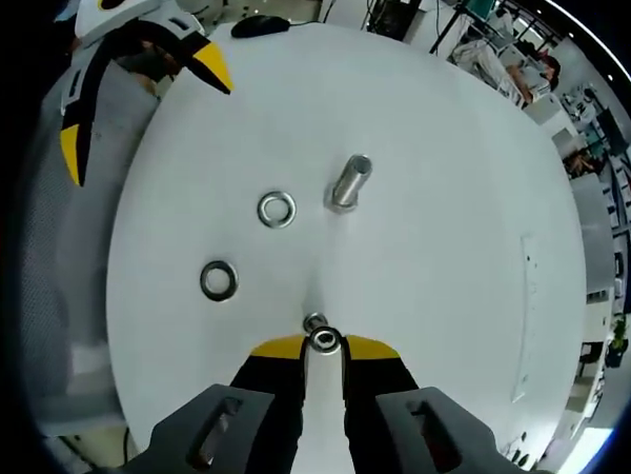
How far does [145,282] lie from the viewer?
0.554ft

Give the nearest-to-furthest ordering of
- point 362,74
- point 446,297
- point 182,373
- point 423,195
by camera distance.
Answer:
point 182,373 < point 446,297 < point 423,195 < point 362,74

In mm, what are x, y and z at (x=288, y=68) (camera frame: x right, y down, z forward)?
(-39, -241, 252)

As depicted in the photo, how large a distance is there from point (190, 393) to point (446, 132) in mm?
454

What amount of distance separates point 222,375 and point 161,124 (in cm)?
29.5

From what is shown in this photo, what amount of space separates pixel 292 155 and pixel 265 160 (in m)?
0.028

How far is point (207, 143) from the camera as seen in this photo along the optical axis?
0.209 meters

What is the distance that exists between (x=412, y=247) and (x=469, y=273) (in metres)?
0.090

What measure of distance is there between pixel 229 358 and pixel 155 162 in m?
0.222

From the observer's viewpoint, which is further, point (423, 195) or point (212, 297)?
point (423, 195)

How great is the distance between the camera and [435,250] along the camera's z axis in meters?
0.216

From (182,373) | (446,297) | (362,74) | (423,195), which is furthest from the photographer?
(362,74)

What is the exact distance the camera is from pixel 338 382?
0.568 ft

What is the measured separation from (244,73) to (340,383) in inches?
15.47

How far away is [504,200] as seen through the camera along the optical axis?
0.841ft

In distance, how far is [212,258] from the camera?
185 mm

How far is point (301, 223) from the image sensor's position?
20.2 centimetres

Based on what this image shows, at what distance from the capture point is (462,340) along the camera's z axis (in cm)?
19.7

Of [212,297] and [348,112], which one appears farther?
[348,112]

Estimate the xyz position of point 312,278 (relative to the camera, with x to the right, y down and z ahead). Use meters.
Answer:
(-0.002, 0.036, 0.193)

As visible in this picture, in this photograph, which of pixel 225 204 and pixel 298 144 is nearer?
pixel 225 204

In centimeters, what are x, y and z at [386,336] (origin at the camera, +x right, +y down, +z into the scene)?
(6.7, 9.4, 18.9)

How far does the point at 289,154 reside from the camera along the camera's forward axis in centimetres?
21.8
